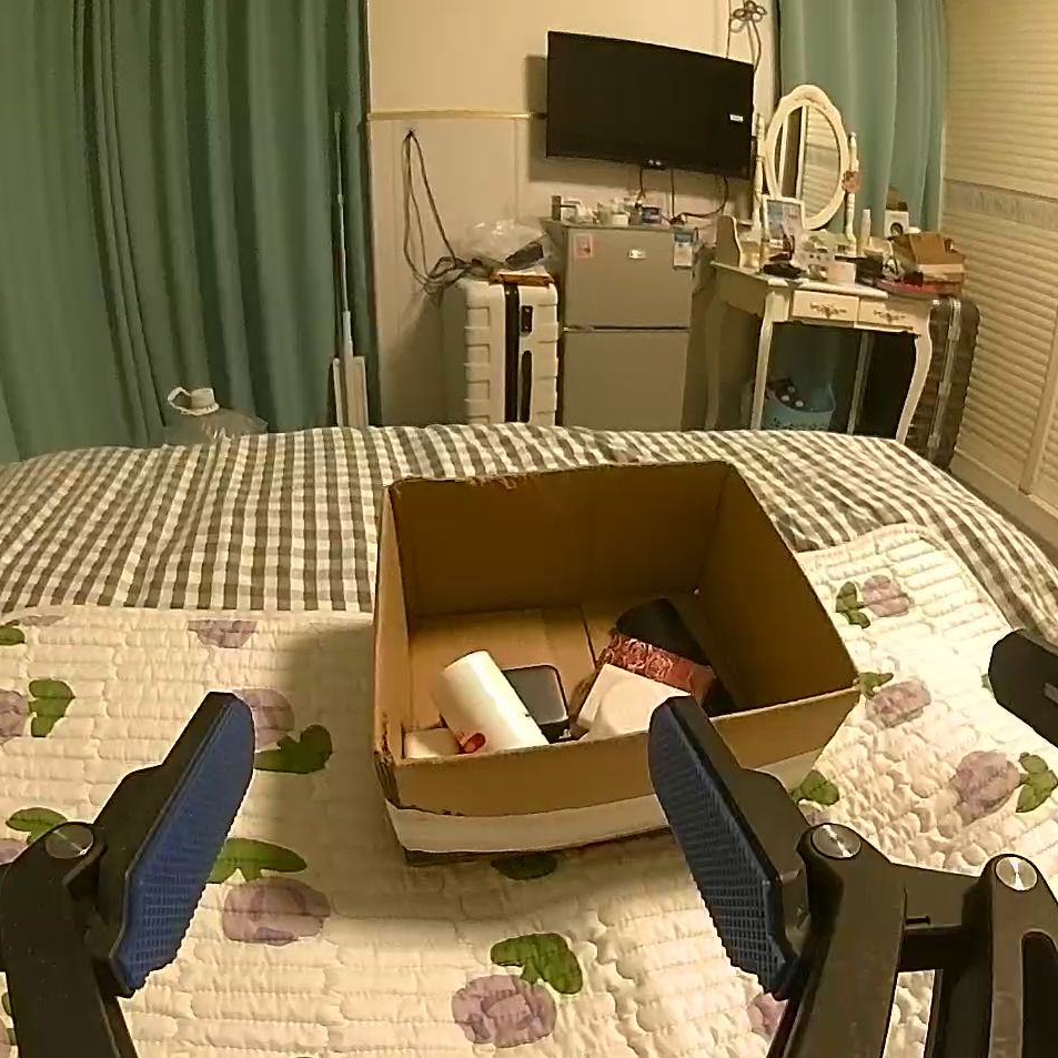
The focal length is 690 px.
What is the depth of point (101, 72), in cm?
166.5
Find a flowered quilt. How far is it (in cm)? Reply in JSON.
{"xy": [364, 1028], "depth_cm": 23.5}
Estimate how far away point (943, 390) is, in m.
1.99
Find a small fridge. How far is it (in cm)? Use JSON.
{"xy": [630, 281], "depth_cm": 184.5}
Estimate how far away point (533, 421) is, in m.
1.98
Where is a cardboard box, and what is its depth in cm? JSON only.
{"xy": [519, 566], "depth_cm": 43.9}
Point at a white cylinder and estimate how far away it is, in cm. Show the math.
Pixel: (487, 717)
Edges: (453, 731), (516, 693)
Span in the image = sqrt((516 - 453)**2 + (731 - 693)**2) = 74 px
Actual span ~ 3.5 cm
Depth = focal length * actual span / span in the image = 690 * 3.5 / 74 = 32.6 cm
